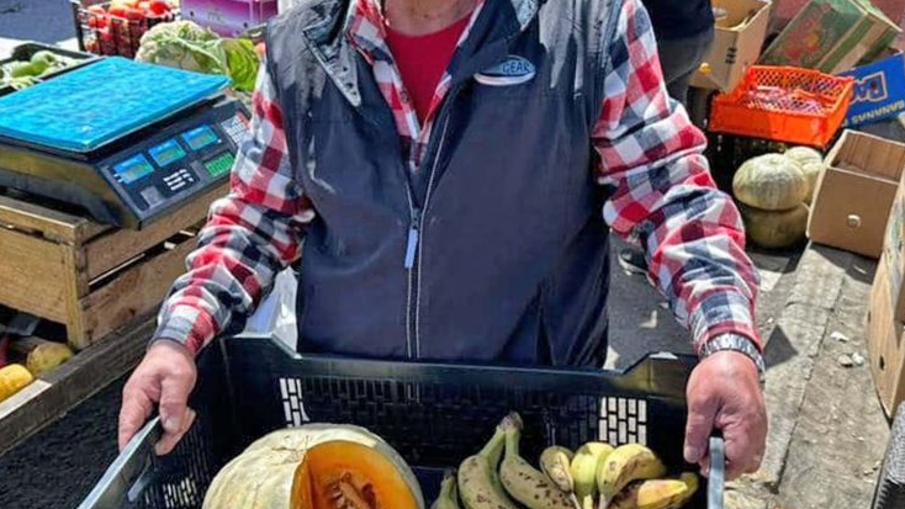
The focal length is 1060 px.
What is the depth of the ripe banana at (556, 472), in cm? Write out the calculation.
Edge pixels: (559, 446), (562, 491)
Actual size ≈ 7.2 cm
Apparent size = sqrt((562 - 559)^2 + (491 - 446)^2) = 45 px
Distance from the camera = focal length * actual size / apparent size = 1060 * 7.2 / 45 = 169.6 cm
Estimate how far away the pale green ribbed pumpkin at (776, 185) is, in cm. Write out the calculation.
Edge pixels: (732, 184), (810, 184)
Actual size ≈ 39.6 cm
Apparent size = 810 - 732 = 78 px
Distance from the camera = focal length * actual size / apparent size = 1060 * 39.6 / 78 = 538.2 cm
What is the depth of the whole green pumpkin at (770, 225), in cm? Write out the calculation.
Edge pixels: (740, 211), (809, 211)
Actual size ≈ 35.5 cm
Apparent size = 809 - 740 = 69 px
Distance from the camera = focal length * actual size / apparent size = 1060 * 35.5 / 69 = 545.4 cm
